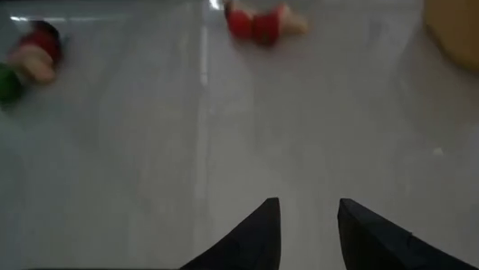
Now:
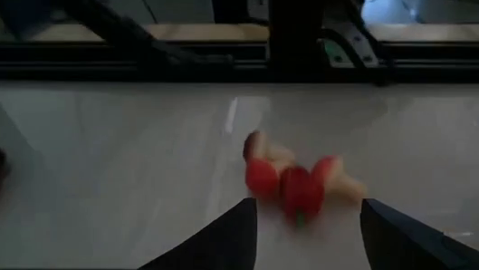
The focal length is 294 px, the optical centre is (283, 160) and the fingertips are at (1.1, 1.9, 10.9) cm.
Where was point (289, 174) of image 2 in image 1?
[257, 17]
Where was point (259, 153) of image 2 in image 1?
[235, 6]
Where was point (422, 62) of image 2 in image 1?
out of view
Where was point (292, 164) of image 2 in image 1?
[257, 13]
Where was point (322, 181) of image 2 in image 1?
[278, 19]
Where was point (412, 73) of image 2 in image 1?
out of view
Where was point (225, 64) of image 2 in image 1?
out of view
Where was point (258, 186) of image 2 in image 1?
[238, 28]
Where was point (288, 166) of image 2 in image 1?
[255, 13]
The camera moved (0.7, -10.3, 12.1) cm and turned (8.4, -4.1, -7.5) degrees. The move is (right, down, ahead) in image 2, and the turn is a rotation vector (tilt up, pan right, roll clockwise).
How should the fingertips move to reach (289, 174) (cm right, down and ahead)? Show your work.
In image 1: (257, 17)
Lens distortion: small
Without the rotation = (257, 17) rotated by (-8.4, 4.1, 7.5) degrees = (294, 67)
Parallax in y = 67 - 174 = -107 px
Pixels from centre = 67 - 160 = -93 px
Depth = (focal length * move down - pixels from centre * move ahead) / parallax = (294 * (-10.3) - (-93) * 12.1) / (-107) = (-3028.2 - (-1125.3)) / (-107) = -1902.9 / (-107) = 17.8 cm
Right of the camera = (x - centre x) * depth / focal length = (289 - 283) * 17.8 / 294 = 0.4 cm
Down from the camera = (y - centre y) * depth / focal length = (174 - 160) * 17.8 / 294 = 0.8 cm
From the fingertips = (right, down, depth) - fingertips = (0.4, 0.8, 17.8) - (1.1, 1.9, 10.9) = (-0.7, -1.1, 6.9) cm
Between the fingers? no
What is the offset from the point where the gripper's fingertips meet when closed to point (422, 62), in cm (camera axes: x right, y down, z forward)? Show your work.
In image 1: out of view, so can't triangulate
Estimated depth ~ 30.0 cm
Right of the camera = (x - centre x) * depth / focal length = (422 - 283) * 30.0 / 294 = 14.2 cm
Down from the camera = (y - centre y) * depth / focal length = (62 - 160) * 30.0 / 294 = -10.0 cm
From the fingertips = (right, down, depth) - fingertips = (14.2, -10.0, 30.0) - (1.1, 1.9, 10.9) = (13.1, -11.9, 19.1) cm
Between the fingers? no
